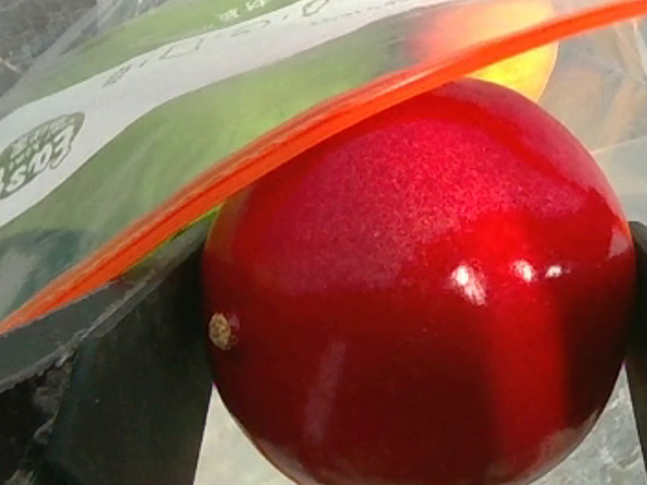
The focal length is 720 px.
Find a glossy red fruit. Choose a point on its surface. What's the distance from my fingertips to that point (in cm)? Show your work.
Where the fingertips would meet: at (420, 239), depth ~ 14.9 cm
Glossy red fruit: at (417, 286), depth ~ 10.2 cm
Ahead = object depth - fingertip depth = 10.2 - 14.9 = -4.7 cm
Right of the fingertips ~ 0.0 cm
Down from the fingertips ~ 0.1 cm
Total distance = sqrt(ahead**2 + right**2 + down**2) = sqrt((-4.7)**2 + 0.0**2 + 0.1**2) = 4.7 cm
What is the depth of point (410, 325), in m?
0.10
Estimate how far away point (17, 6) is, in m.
0.28
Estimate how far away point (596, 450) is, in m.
0.42
